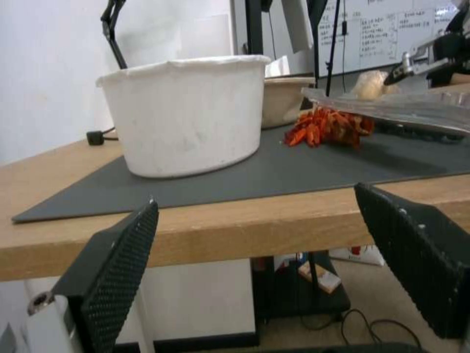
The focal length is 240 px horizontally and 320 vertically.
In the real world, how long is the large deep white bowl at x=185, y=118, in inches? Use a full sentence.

End to end, the large deep white bowl at x=185, y=118 spans about 7.3 in.

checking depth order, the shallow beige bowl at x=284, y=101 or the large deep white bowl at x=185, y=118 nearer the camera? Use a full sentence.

Between the shallow beige bowl at x=284, y=101 and the large deep white bowl at x=185, y=118, the one more in the foreground is the large deep white bowl.

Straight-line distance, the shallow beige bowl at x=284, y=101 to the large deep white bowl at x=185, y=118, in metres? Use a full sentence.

The shallow beige bowl at x=284, y=101 and the large deep white bowl at x=185, y=118 sit about 0.264 m from each other.

